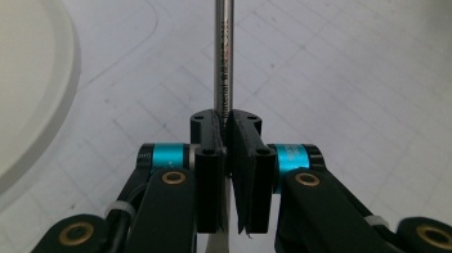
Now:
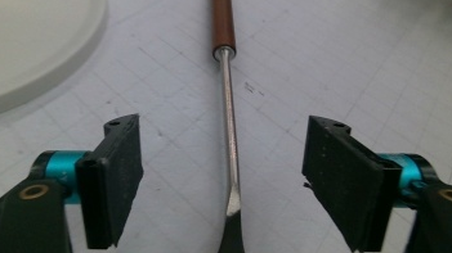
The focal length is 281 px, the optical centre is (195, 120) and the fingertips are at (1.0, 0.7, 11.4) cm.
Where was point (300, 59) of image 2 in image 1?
[314, 127]
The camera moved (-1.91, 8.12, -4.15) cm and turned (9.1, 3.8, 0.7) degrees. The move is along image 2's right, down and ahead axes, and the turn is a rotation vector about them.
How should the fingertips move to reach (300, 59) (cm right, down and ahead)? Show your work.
In image 1: (314, 127)
Lens distortion: small
Without the rotation = (314, 127) rotated by (-9.1, -3.8, -0.7) degrees = (295, 170)
Disparity in y = 170 - 59 = 111 px
Pixels from centre = 170 - 120 = 50 px
Depth = (focal length · move down - pixels from centre · move ahead) / disparity = (281 · 8.12 - 50 · (-4.15)) / 111 = (2281.72 - (-207.5)) / 111 = 2489.22 / 111 = 22.4 cm
Right of the camera = (x - centre x) · depth / focal length = (300 - 195) · 22.4 / 281 = 8.4 cm
Down from the camera = (y - centre y) · depth / focal length = (59 - 120) · 22.4 / 281 = -4.9 cm
Offset = (right, down, depth) - fingertips = (8.4, -4.9, 22.4) - (1.0, 0.7, 11.4) = (7.4, -5.6, 11.0) cm
Would the fingertips close on that exact spot? no
